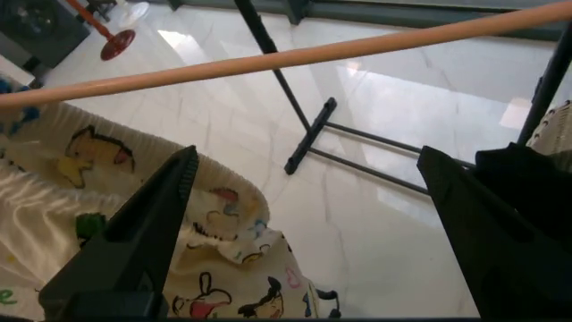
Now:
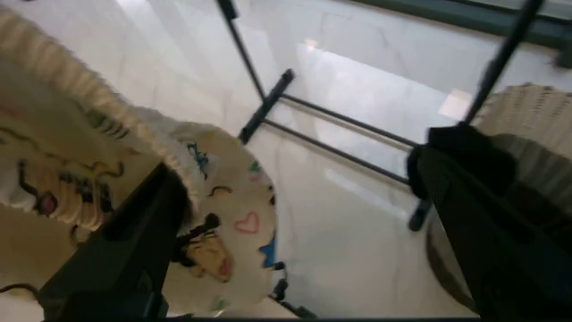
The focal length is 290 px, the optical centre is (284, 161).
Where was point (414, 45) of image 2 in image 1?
[460, 60]
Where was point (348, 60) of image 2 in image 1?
[391, 82]
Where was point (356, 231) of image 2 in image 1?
[411, 258]
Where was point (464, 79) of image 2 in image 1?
[521, 90]
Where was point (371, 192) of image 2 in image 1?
[425, 217]
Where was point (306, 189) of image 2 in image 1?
[355, 215]
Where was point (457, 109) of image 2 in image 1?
[516, 124]
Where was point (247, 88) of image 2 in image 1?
[292, 118]
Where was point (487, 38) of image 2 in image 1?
[545, 44]
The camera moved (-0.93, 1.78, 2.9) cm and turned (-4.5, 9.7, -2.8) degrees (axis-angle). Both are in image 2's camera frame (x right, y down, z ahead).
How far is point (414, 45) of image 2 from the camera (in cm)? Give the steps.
Match in image 1: (460, 60)
Lens distortion: small
Without the rotation = (460, 60) rotated by (4.5, -9.7, 2.8) degrees = (407, 51)
Disparity in x = 407 − 414 = -7 px, too small to triangulate
Estimated depth ≈ 121.1 cm
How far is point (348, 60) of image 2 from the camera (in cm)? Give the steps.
Match in image 1: (391, 82)
Lens distortion: small
Without the rotation = (391, 82) rotated by (4.5, -9.7, 2.8) degrees = (344, 65)
Disparity in y = 65 − 60 = 5 px, too small to triangulate
Estimated depth ≈ 126.0 cm
